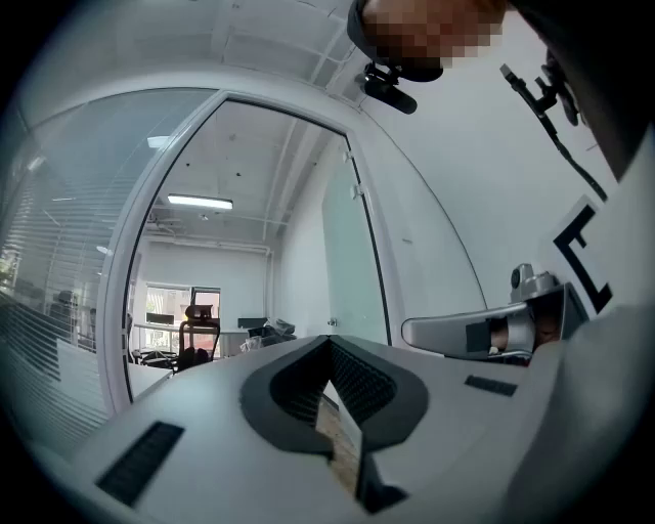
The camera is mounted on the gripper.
[request] Could you estimate how far pixel (x=227, y=314) is from the camera? (in metres)
[reply] It's about 3.41 meters away.
[request] How far is pixel (x=191, y=311) from pixel (x=227, y=314)? (in metres)
[reply] It's about 2.58 meters.
[request] What depth does the camera see pixel (x=287, y=188) at? (in metres)
[reply] About 2.75 meters.
[request] I'd like the distance from the camera to pixel (x=313, y=159). (in metres)
[reply] Close to 2.43 meters.
[request] Of pixel (x=191, y=311) and pixel (x=217, y=185), which one is farther from the camera?
[reply] Pixel (x=217, y=185) is further.
